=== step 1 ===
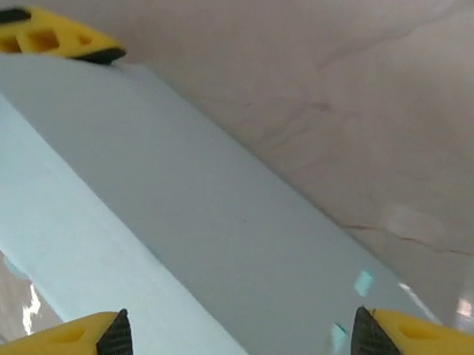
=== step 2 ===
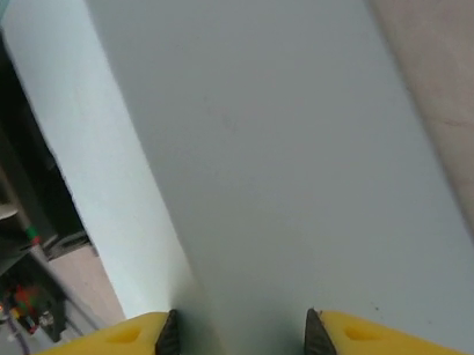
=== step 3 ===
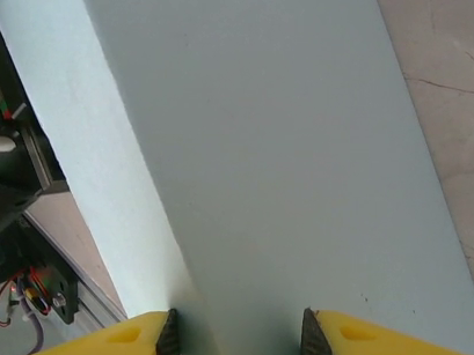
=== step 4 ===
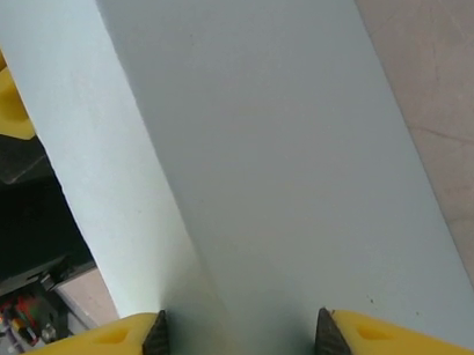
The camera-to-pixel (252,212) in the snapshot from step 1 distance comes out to 16.6cm.
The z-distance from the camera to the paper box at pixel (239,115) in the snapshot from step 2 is 9.5cm.
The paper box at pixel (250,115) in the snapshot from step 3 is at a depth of 9.9cm.
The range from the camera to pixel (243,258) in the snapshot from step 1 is 14.0cm.
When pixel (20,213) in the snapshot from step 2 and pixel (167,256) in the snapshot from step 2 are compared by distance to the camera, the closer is pixel (167,256) in the snapshot from step 2.
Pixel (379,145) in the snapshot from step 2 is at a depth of 12.7cm.
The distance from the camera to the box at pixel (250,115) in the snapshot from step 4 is 9.5cm.
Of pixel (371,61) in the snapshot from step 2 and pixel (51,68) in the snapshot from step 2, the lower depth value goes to pixel (51,68) in the snapshot from step 2.
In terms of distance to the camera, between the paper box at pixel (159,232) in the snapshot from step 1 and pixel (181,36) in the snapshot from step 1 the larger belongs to pixel (181,36) in the snapshot from step 1.
